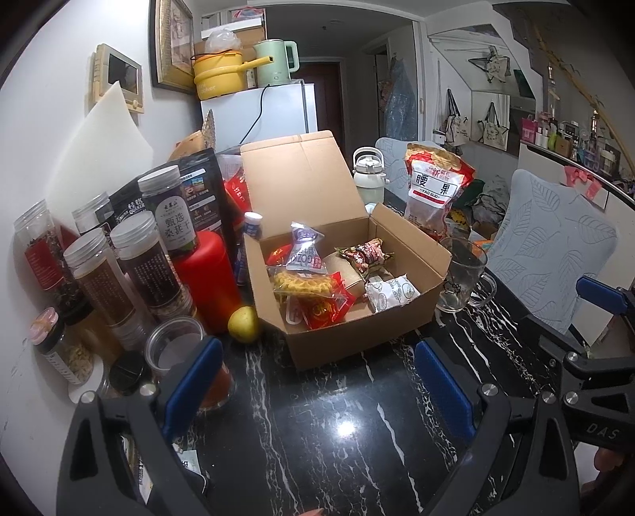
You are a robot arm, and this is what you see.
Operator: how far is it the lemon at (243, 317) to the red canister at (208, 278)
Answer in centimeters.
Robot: About 7.8 centimeters
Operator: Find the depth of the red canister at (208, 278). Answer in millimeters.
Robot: About 322 millimeters
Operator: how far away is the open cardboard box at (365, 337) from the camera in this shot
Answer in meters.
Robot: About 0.315 meters
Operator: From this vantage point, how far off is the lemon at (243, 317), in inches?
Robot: About 13.6 inches
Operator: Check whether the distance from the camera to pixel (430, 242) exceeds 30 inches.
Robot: No
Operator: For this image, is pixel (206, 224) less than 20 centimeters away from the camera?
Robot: No
